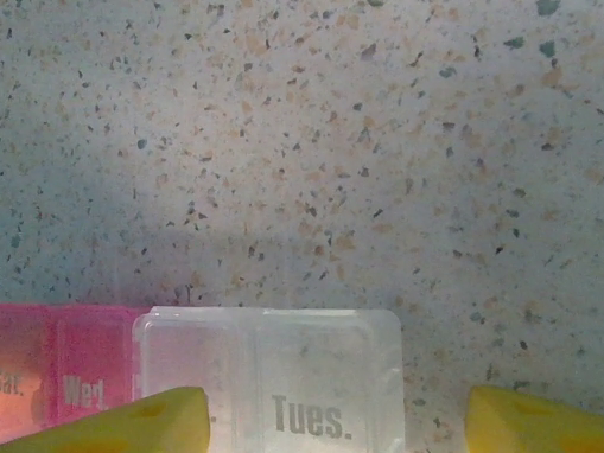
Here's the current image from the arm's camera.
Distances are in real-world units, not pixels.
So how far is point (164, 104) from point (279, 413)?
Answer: about 9.3 centimeters
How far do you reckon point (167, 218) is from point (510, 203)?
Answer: about 9.0 centimeters
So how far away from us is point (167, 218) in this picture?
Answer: about 13.4 centimeters
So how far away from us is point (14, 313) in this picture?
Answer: about 12.6 centimeters
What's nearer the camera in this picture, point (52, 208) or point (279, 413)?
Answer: point (279, 413)
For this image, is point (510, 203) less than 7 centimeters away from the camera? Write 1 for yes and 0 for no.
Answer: 0
